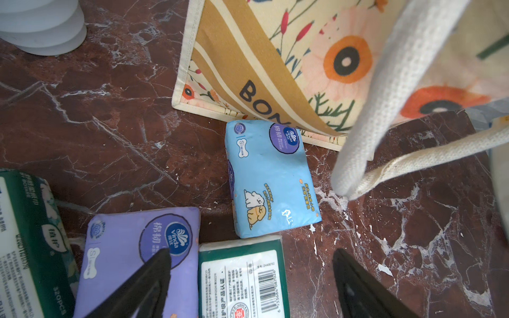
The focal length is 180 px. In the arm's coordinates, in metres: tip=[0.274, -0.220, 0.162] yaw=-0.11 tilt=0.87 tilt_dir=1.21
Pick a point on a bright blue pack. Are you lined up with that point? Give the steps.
Bright blue pack: pixel (274, 203)
Where the gripper would land if lowered vertically: (227, 246)
Offset right in the picture: about 0.051 m
Offset up in the picture: about 0.040 m
Picture right, in the arm's axes = (cos(yaw), sin(yaw)) = (cos(-0.11), sin(-0.11)) = (0.994, -0.110)
Picture up, in the arm's axes = (-sin(yaw), cos(yaw)) = (0.110, 0.994)
Move = offset right * picture right + offset up * picture up = 0.051 * (0.994, -0.110) + 0.040 * (0.110, 0.994) = (0.055, 0.034) m
New position = tip + move = (0.274, -0.220) + (0.055, 0.034) = (0.329, -0.186) m
Distance to move = sqrt(0.055^2 + 0.034^2) = 0.065 m
Lined up (within 0.02 m)? 0.065 >= 0.02, so no
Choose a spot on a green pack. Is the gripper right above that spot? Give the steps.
Green pack: pixel (43, 259)
Where the gripper would land if lowered vertically: (227, 246)
Offset right in the picture: about -0.156 m
Offset up in the picture: about -0.006 m
Picture right, in the arm's axes = (cos(yaw), sin(yaw)) = (cos(-0.11), sin(-0.11)) = (0.994, -0.110)
Picture up, in the arm's axes = (-sin(yaw), cos(yaw)) = (0.110, 0.994)
Move = offset right * picture right + offset up * picture up = -0.156 * (0.994, -0.110) + (-0.006) * (0.110, 0.994) = (-0.156, 0.011) m
New position = tip + move = (0.274, -0.220) + (-0.156, 0.011) = (0.118, -0.209) m
Distance to move = sqrt((-0.156)^2 + 0.011^2) = 0.156 m
Lined up (within 0.02 m)? 0.156 >= 0.02, so no
